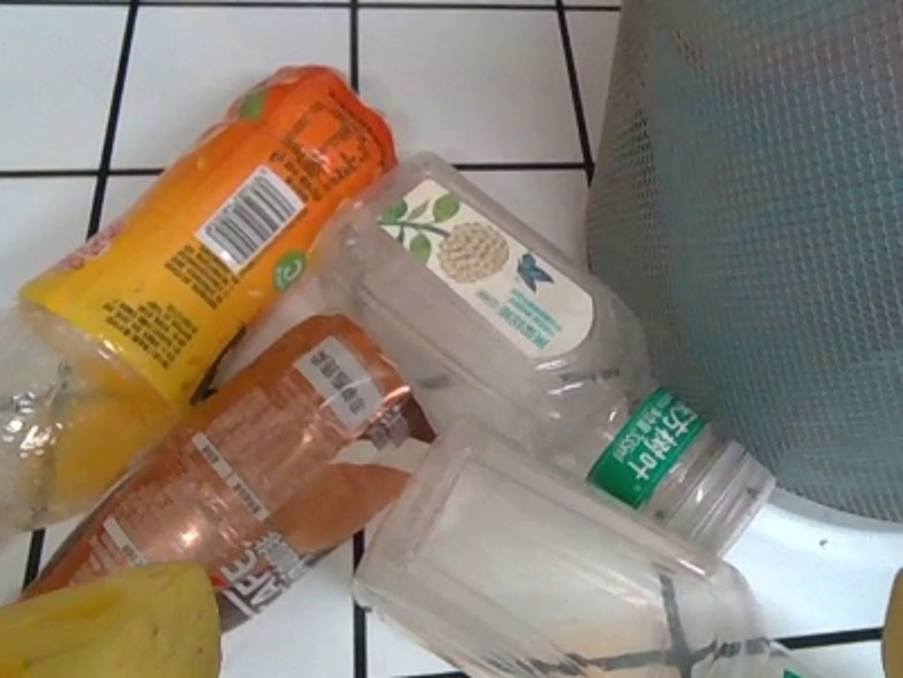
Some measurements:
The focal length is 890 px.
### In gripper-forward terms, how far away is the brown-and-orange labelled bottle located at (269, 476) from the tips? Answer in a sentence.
Along the tool axis, the brown-and-orange labelled bottle located at (269, 476) sits beyond the tool tip by 0.121 meters.

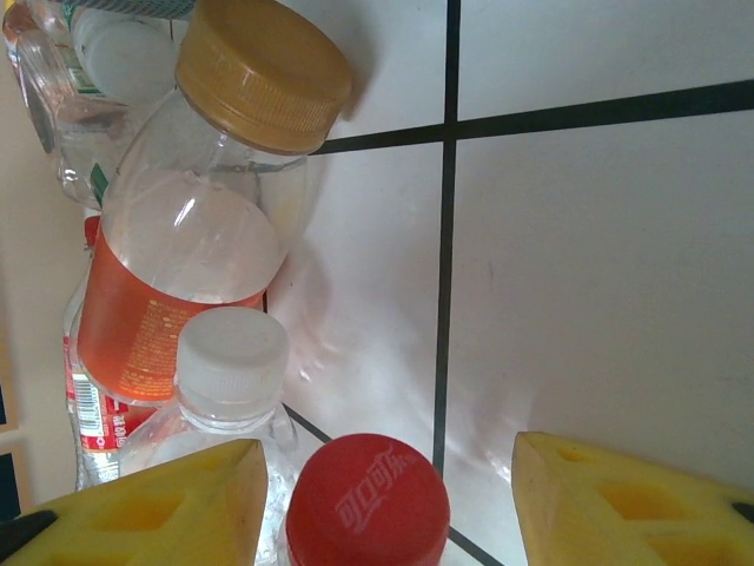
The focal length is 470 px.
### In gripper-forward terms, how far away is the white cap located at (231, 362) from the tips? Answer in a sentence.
Along the tool axis, the white cap located at (231, 362) sits beyond the tool tip by 0.036 meters.

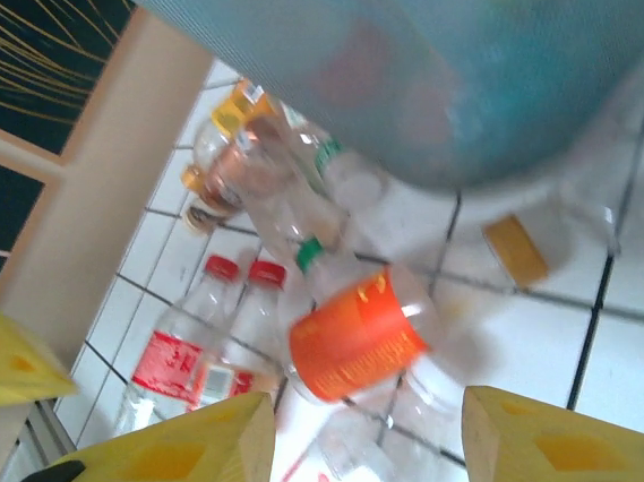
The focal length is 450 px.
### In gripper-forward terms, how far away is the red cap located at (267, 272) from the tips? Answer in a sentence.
Along the tool axis, the red cap located at (267, 272) sits beyond the tool tip by 0.233 meters.

